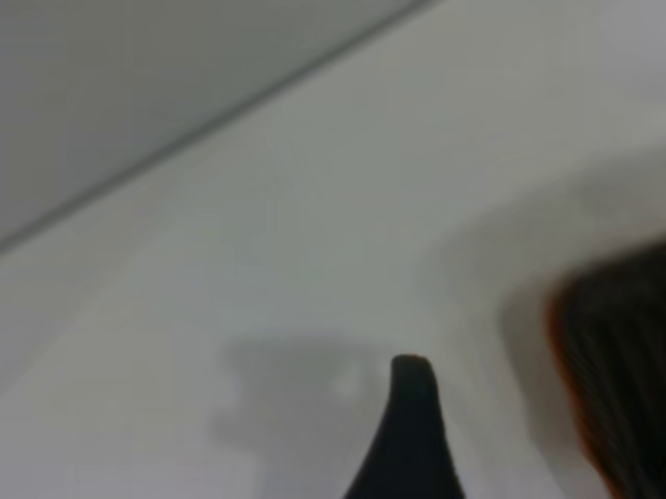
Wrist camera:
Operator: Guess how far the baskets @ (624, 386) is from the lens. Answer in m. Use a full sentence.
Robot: From where the picture was taken, the baskets @ (624, 386) is about 0.481 m away.
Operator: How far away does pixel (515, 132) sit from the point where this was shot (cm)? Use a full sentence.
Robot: From the lens, pixel (515, 132) is about 58.1 cm away.
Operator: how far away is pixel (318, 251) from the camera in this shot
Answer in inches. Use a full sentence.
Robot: The distance between the lens and pixel (318, 251) is 22.2 in.
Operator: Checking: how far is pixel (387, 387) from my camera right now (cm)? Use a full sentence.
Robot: Looking through the camera, pixel (387, 387) is about 54.3 cm away.
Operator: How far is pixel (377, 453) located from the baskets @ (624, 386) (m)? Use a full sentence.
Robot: Pixel (377, 453) and the baskets @ (624, 386) are 0.447 m apart.
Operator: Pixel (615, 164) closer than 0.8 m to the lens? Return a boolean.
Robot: True
